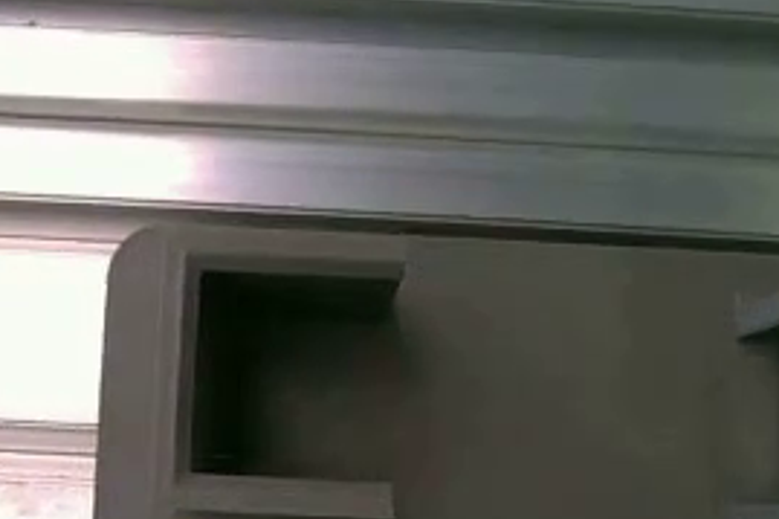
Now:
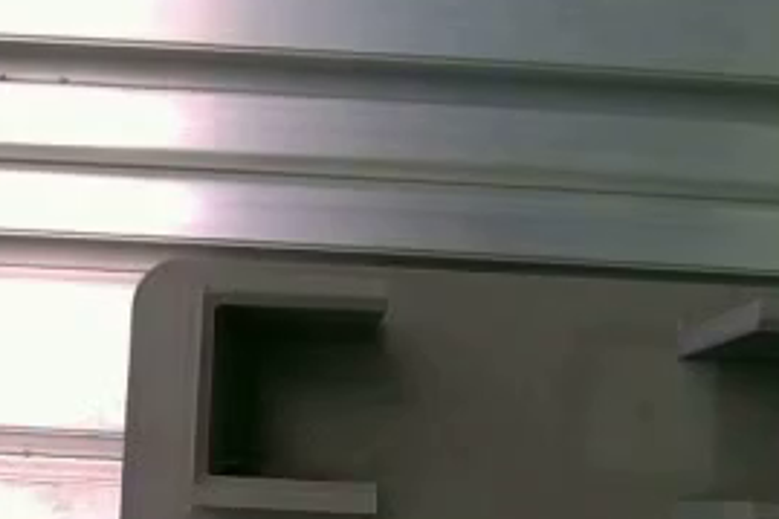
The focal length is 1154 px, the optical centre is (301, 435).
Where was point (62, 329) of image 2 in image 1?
[28, 305]
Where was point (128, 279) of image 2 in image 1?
[103, 250]
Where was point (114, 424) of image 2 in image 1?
[87, 415]
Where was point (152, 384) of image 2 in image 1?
[129, 368]
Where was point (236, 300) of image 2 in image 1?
[223, 267]
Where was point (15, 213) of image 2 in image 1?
out of view
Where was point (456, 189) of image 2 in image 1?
[479, 146]
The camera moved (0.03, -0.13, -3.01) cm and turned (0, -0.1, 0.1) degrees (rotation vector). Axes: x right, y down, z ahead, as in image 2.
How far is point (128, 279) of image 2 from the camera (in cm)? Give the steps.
In image 1: (103, 250)
Lens distortion: small
With the camera's turn undone = (103, 250) rotated by (0, 0.1, -0.1) degrees = (105, 250)
Parallax in y = 250 - 279 = -29 px
Pixels from centre = 250 - 435 = -185 px
Depth = (focal length * move down - pixels from centre * move ahead) / parallax = (1154 * (-0.13) - (-185) * (-3.01)) / (-29) = (-150.02 - 556.85) / (-29) = -706.87 / (-29) = 24.4 cm
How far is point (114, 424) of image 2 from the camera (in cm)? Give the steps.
In image 1: (87, 415)
Lens distortion: small
With the camera's turn undone = (87, 415) rotated by (0, 0.1, -0.1) degrees = (89, 415)
Parallax in x = 89 - 114 = -25 px
Pixels from centre = 89 - 301 = -212 px
Depth = (focal length * move right - pixels from centre * move ahead) / parallax = (1154 * 0.03 - (-212) * (-3.01)) / (-25) = (34.62 - 638.12) / (-25) = -603.5 / (-25) = 24.1 cm
